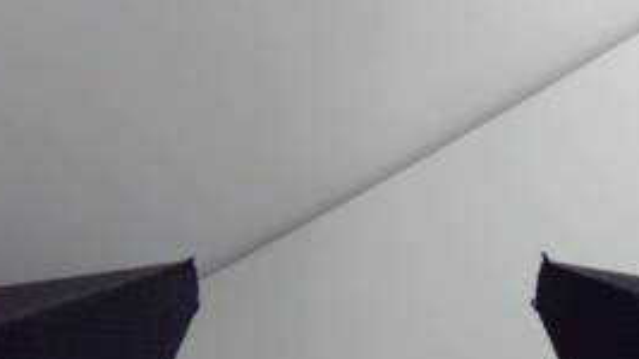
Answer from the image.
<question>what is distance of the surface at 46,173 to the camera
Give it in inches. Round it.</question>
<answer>31 inches</answer>
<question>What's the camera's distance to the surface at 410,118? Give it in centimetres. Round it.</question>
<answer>85 centimetres</answer>
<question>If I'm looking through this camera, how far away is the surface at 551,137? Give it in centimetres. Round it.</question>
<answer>71 centimetres</answer>
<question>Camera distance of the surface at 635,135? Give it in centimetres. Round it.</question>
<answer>61 centimetres</answer>
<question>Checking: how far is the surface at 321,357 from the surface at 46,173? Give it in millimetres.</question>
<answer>520 millimetres</answer>
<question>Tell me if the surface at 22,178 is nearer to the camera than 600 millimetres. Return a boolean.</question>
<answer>false</answer>
